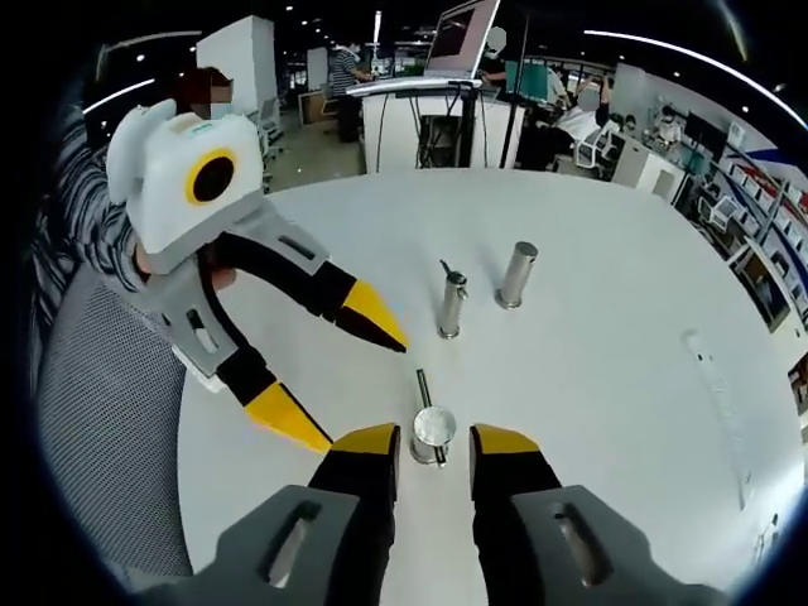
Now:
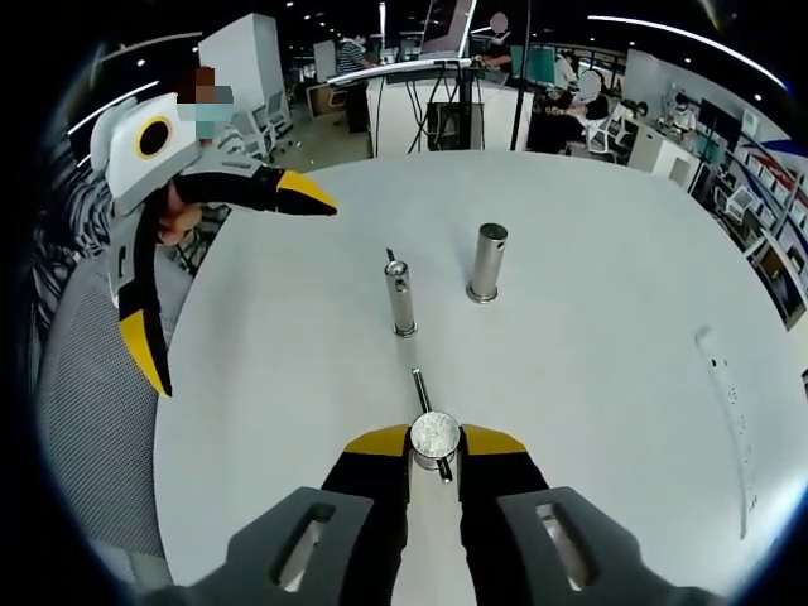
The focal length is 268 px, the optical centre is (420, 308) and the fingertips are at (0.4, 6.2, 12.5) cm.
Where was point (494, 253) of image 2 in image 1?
[526, 266]
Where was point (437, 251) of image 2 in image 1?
[463, 262]
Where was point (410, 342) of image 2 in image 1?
[452, 344]
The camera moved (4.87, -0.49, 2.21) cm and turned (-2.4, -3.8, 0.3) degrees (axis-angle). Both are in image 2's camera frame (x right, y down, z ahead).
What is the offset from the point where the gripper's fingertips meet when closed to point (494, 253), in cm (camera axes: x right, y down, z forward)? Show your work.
In image 1: (526, 266)
Lens distortion: too large to triangulate
Estimated depth ~ 17.5 cm
Right of the camera ~ 5.0 cm
Down from the camera ~ -3.8 cm
From the fingertips = (right, down, depth) - fingertips = (5.0, -3.8, 17.5) - (0.4, 6.2, 12.5) = (4.6, -10.0, 5.0) cm
Between the fingers? no
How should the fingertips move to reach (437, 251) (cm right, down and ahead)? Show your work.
In image 1: (463, 262)
Lens distortion: small
With the camera's turn undone = (463, 262) rotated by (2.4, 3.8, -0.3) degrees = (482, 249)
Disparity in x = 482 - 437 = 45 px
Pixels from centre = 482 - 420 = 62 px
Depth = (focal length * move right - pixels from centre * move ahead) / disparity = (268 * 4.87 - 62 * 2.21) / 45 = (1305.16 - 137.02) / 45 = 1168.14 / 45 = 26.0 cm
Right of the camera = (x - centre x) * depth / focal length = (437 - 420) * 26.0 / 268 = 1.6 cm
Down from the camera = (y - centre y) * depth / focal length = (251 - 308) * 26.0 / 268 = -5.5 cm
From the fingertips = (right, down, depth) - fingertips = (1.6, -5.5, 26.0) - (0.4, 6.2, 12.5) = (1.2, -11.7, 13.5) cm
Between the fingers? no
